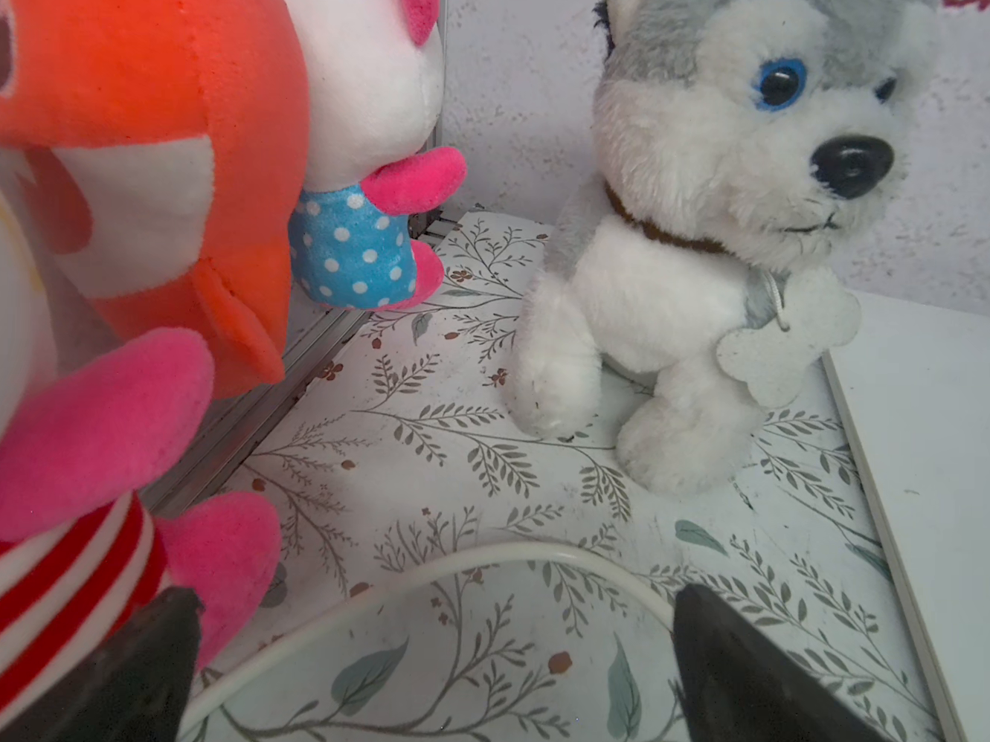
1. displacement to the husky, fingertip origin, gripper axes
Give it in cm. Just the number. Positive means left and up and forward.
(-8.9, +5.3, +9.2)
